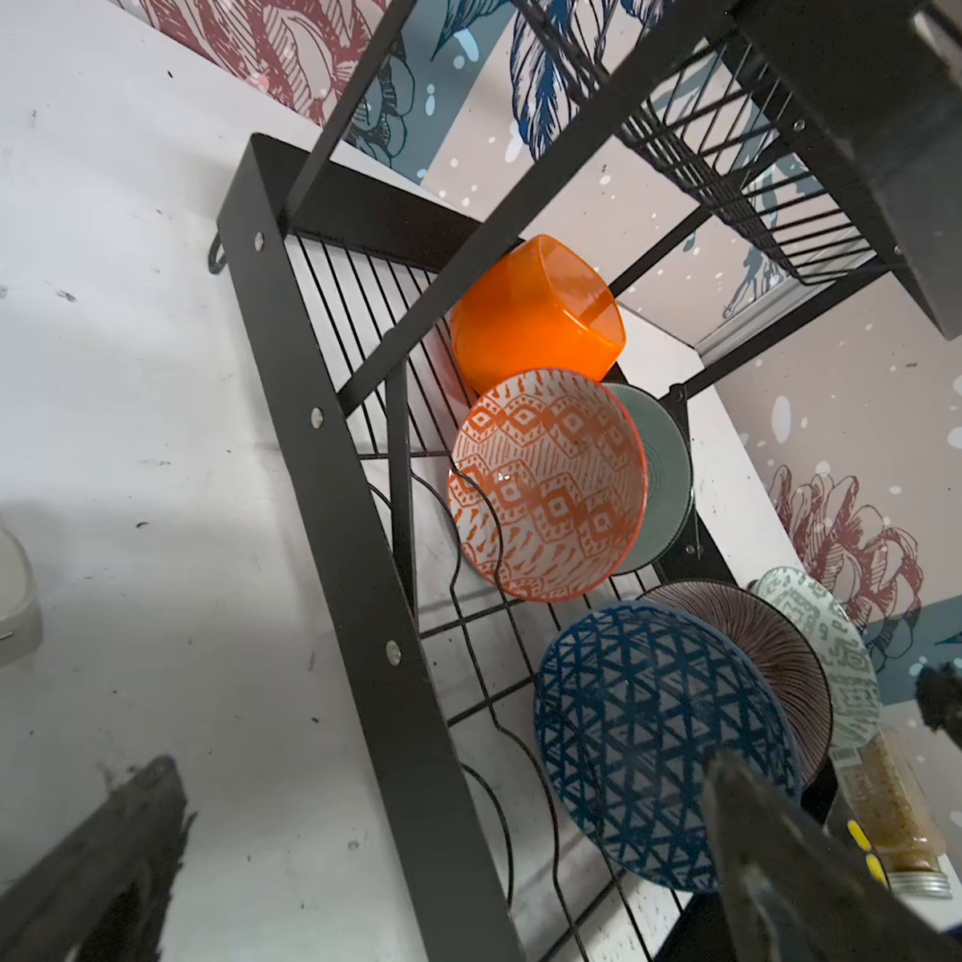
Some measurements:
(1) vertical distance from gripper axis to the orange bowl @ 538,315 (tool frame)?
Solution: A correction of 1.7 cm up.
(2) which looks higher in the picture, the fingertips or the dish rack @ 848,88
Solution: In the picture, the dish rack @ 848,88 appears higher than the fingertips.
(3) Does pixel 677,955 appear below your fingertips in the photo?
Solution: Yes.
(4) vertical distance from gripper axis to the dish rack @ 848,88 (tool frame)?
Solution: A correction of 10.2 cm up.
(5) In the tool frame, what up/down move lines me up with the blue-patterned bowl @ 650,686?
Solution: It's 11.1 cm down in the gripper's frame.
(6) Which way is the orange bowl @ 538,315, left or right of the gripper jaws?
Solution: Right, I think.
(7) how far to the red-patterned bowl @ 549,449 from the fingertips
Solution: The red-patterned bowl @ 549,449 is 25.5 cm away.
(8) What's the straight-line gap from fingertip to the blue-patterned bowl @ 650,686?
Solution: It measures 19.2 cm.
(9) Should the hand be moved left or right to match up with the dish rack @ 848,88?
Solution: Right, judging by the image.
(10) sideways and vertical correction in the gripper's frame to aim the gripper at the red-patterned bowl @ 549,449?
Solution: Shift 6.9 cm right and 5.1 cm down.
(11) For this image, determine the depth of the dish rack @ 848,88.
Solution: 10.3 cm, roughly.
